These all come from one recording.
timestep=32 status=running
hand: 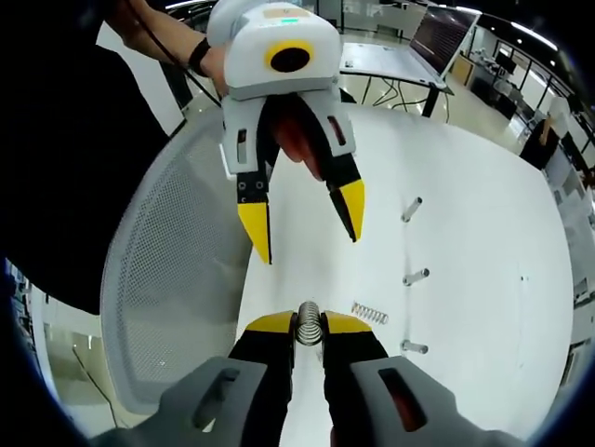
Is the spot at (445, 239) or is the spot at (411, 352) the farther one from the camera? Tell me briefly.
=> It would be the spot at (445, 239).
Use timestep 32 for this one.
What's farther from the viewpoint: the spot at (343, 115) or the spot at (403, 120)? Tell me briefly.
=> The spot at (403, 120), by depth.
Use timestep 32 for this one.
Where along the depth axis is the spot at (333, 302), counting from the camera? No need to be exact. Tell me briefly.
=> Estimated at 10 inches.
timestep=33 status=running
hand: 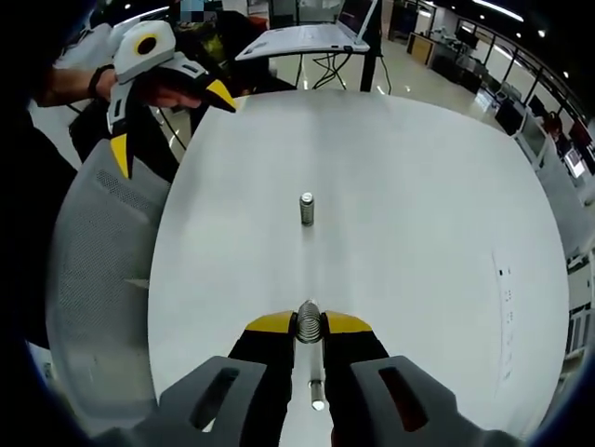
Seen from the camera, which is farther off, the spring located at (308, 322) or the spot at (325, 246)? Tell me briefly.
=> The spot at (325, 246).
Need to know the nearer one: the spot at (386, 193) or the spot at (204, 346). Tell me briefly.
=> The spot at (204, 346) sits closer.
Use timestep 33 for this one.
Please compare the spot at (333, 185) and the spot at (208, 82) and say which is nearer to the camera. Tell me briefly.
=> That would be the spot at (208, 82).
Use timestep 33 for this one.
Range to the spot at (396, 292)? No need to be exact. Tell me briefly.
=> The camera is 9 inches from the spot at (396, 292).
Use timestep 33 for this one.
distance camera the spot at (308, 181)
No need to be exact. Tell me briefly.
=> The spot at (308, 181) sits about 11 inches away.
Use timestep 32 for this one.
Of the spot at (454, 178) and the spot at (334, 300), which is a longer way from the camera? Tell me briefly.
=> the spot at (454, 178)
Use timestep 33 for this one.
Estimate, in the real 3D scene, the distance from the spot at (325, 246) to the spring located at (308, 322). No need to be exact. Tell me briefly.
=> About 6 inches, straight-line.
